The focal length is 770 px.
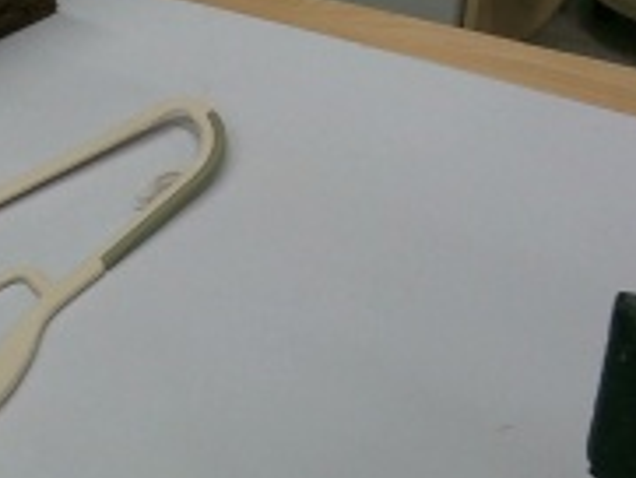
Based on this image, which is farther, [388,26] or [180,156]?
[388,26]

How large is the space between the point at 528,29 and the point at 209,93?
1.541m

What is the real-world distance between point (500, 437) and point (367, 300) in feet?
0.247

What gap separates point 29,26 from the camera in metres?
0.513

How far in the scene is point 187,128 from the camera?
403 millimetres

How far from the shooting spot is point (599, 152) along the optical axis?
38.7 centimetres

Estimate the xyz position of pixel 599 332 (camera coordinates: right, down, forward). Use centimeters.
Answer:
(10.0, 3.4, 29.4)

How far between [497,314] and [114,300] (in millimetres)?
149

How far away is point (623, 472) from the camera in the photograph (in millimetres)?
96

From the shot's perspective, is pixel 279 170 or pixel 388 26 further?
pixel 388 26

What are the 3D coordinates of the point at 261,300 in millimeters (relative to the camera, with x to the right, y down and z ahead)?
(-23, 24, 303)

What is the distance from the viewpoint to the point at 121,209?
1.145 feet

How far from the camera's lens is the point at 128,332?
0.287 meters

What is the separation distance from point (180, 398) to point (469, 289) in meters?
0.122

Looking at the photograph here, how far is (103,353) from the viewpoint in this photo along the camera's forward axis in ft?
0.911

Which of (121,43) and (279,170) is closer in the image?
(279,170)

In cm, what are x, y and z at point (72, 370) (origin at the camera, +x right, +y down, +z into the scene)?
(-9.1, 4.9, 27.1)

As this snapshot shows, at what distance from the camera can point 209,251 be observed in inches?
12.82

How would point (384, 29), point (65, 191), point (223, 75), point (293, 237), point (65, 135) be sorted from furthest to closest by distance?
point (384, 29)
point (223, 75)
point (65, 135)
point (65, 191)
point (293, 237)

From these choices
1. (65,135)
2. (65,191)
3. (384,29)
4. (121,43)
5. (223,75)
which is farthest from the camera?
(384,29)

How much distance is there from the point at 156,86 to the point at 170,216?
0.426ft

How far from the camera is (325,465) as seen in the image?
24.3 cm

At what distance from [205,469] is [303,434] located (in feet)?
0.114
